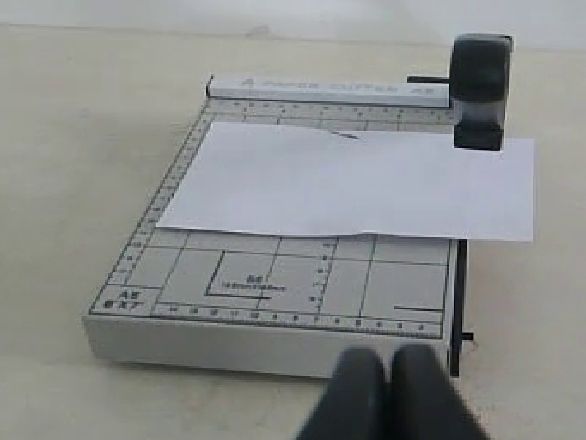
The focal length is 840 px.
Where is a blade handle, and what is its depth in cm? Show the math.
Position in the image: (482, 91)
Edge pixels: (448, 88), (508, 94)
Size in the image = √((508 − 448)² + (94 − 88)²) = 60 px
True size ≈ 2.4 cm
Distance from the camera = focal length × true size / size in the image = 840 × 2.4 / 60 = 33.6 cm
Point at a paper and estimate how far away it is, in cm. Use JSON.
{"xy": [361, 183], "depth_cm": 48.5}
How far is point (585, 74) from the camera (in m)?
0.650
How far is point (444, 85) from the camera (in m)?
0.559
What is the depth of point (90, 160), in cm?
57.9
